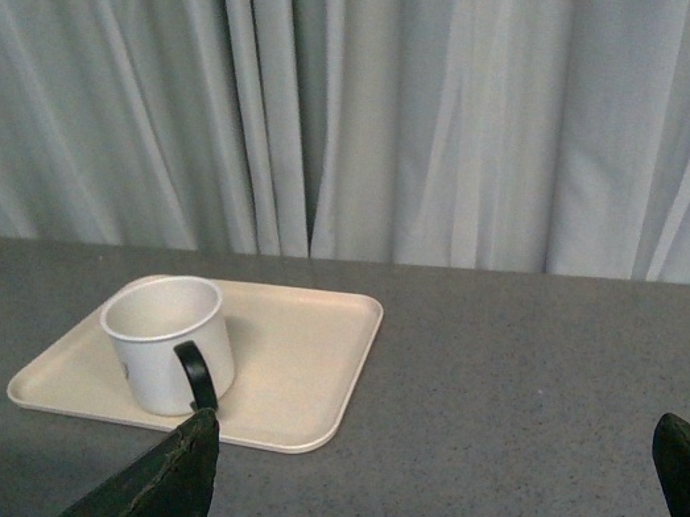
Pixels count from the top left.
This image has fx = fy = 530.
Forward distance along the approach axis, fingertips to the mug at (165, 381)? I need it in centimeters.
25.8 cm

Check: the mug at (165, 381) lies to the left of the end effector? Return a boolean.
true

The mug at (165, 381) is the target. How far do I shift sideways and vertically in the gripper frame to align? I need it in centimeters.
left by 19.2 cm / down by 19.0 cm

